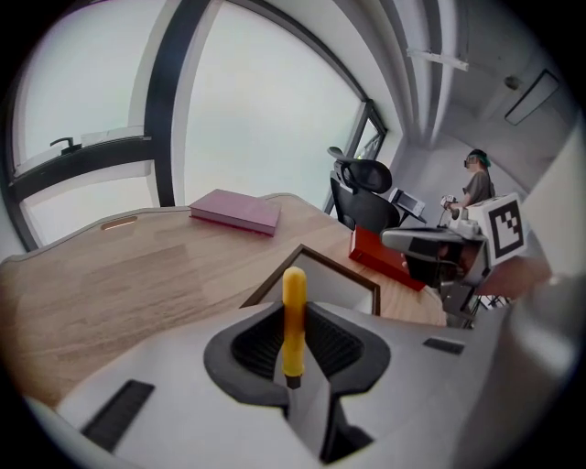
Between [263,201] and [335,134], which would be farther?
[335,134]

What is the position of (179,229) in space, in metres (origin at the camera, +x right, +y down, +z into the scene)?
(-0.268, -0.012, 0.280)

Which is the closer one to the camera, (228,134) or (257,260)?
(257,260)

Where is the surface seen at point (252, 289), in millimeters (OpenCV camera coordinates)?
(-66, 92, 219)

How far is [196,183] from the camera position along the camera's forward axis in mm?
666

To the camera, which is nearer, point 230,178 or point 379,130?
point 230,178

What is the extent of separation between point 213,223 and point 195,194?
0.55m

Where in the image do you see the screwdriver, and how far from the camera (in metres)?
(293, 312), 0.100 metres

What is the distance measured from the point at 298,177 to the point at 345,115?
835mm

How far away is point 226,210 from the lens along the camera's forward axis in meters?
0.34

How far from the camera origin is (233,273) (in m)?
0.23

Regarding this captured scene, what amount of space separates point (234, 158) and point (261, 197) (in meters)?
0.42

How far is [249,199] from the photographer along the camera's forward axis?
431mm

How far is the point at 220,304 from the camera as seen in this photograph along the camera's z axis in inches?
7.13

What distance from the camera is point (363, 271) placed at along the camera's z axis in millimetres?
327

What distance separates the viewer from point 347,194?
695 mm

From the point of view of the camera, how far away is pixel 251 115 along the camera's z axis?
2.083ft

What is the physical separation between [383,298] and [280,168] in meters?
1.03
